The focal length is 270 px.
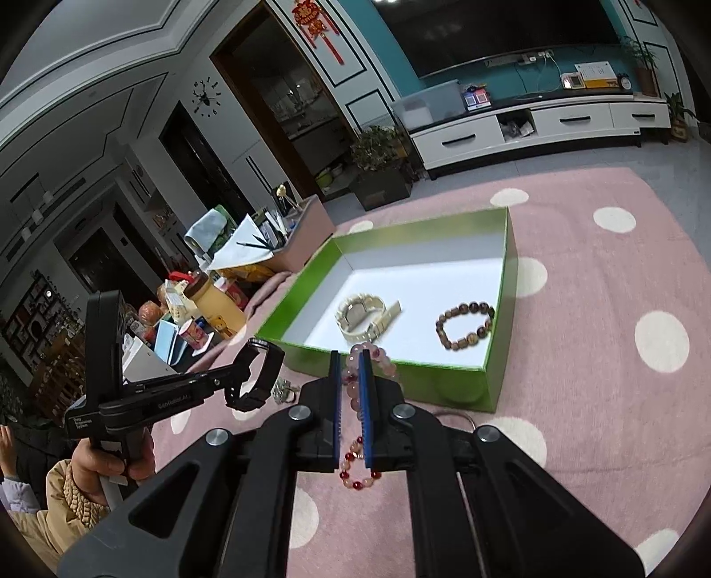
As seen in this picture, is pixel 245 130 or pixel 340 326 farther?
pixel 245 130

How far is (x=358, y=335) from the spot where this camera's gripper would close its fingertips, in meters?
0.19

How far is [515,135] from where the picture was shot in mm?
1325

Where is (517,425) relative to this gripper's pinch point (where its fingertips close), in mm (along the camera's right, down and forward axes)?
(131, 72, 39)

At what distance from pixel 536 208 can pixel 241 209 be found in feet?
12.44

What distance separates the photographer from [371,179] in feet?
5.87

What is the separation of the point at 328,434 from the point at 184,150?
4.36 m

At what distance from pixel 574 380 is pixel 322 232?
58.5 cm

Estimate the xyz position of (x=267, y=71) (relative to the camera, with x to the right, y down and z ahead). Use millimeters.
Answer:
(-1272, -3287, 3022)

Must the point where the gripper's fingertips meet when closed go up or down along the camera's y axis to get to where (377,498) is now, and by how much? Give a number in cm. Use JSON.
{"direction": "down", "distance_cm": 13.8}

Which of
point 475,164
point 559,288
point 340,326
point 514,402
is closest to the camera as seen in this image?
point 514,402

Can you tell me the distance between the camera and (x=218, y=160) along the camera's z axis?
110.79 inches

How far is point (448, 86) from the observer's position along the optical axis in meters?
1.26

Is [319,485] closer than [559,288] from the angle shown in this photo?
Yes

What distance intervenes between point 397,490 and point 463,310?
7.61 inches

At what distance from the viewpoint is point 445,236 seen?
0.33 meters

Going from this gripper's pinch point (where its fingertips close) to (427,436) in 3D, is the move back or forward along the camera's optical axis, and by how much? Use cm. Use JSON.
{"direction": "back", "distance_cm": 6.4}

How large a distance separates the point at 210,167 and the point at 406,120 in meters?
2.97

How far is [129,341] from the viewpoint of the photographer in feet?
1.76

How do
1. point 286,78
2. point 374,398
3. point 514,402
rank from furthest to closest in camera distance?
point 286,78 → point 514,402 → point 374,398

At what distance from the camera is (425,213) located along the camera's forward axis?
500mm

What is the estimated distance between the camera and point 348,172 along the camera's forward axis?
339.1cm

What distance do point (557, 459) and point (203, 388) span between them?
279 millimetres

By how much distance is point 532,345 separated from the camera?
211mm

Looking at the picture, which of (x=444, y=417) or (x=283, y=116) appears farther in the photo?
(x=283, y=116)

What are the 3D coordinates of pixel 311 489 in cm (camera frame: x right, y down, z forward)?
(-3.9, 19.3, 20.9)

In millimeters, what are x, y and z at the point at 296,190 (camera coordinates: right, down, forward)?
(-598, -1056, 2772)
